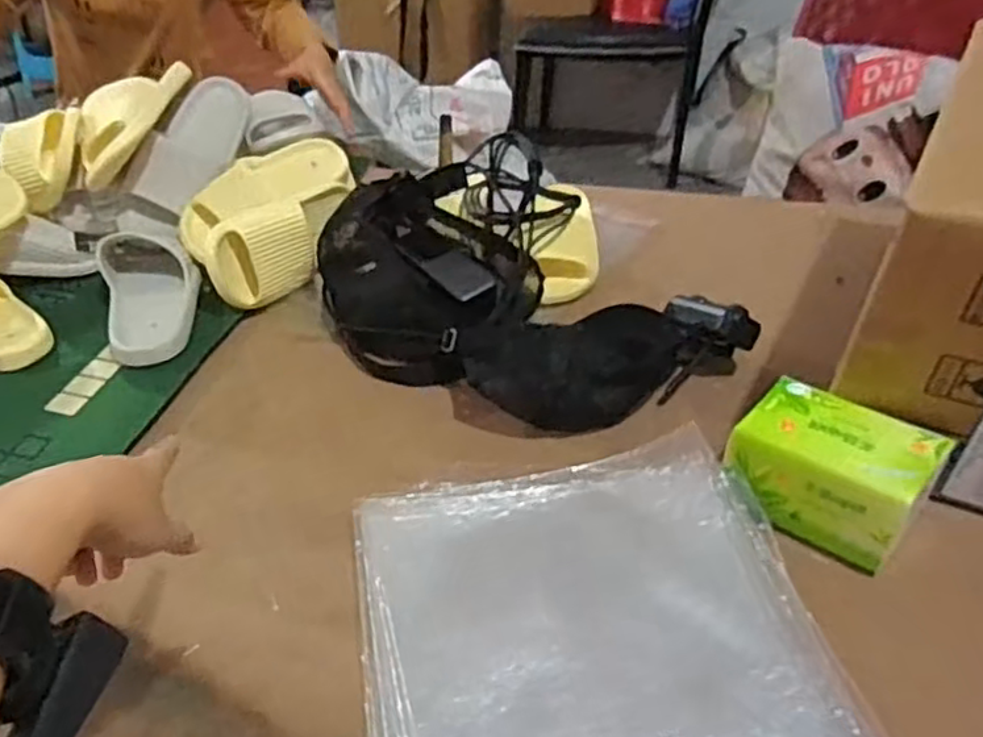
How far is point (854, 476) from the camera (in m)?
0.590
